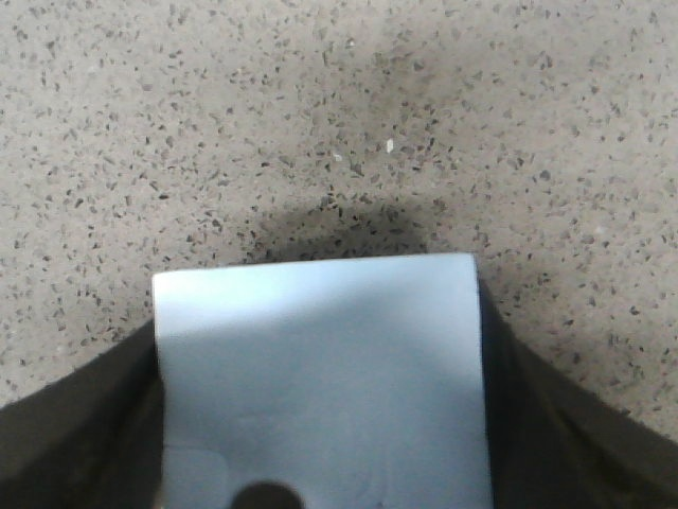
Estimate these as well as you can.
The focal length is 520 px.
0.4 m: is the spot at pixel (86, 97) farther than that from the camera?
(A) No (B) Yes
A
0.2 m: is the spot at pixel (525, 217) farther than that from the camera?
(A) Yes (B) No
B
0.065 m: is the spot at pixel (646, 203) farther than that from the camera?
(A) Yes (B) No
A
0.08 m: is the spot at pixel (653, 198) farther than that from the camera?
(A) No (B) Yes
B
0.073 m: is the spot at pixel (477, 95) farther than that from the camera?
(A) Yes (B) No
A
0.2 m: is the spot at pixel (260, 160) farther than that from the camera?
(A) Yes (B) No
B
